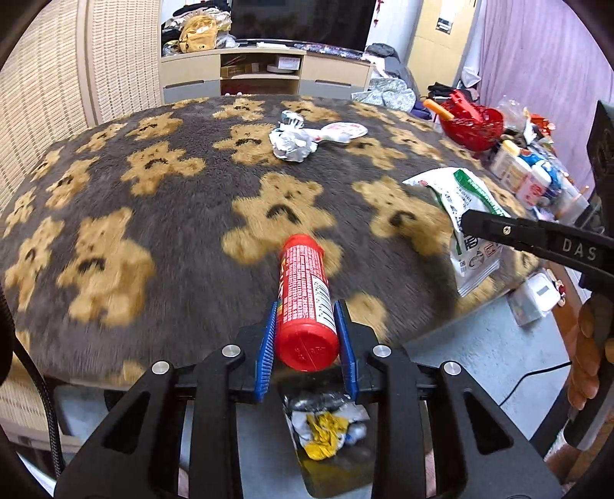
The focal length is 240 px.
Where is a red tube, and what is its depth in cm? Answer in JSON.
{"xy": [306, 335], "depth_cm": 9.0}
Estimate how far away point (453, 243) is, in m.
0.159
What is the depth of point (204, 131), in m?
0.312
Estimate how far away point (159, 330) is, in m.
0.131
